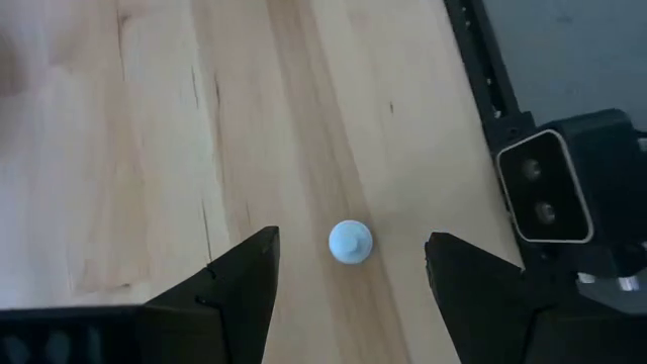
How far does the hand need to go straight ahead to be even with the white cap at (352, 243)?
Something like 2.1 centimeters.
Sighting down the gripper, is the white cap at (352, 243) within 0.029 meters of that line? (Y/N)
Y
